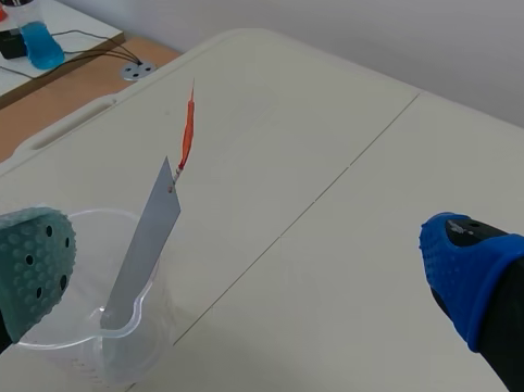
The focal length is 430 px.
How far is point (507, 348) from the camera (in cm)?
8.5
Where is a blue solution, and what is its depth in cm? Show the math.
Position in the image: (45, 53)
Edges: (27, 52), (54, 39)
Size in the image = √((54 − 27)² + (52 − 39)²) = 30 px
Real size ≈ 6.1 cm
Distance from the camera = focal length × real size ÷ size in the image = 430 × 6.1 ÷ 30 = 87.4 cm
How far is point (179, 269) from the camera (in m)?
0.340
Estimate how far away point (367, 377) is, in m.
0.285
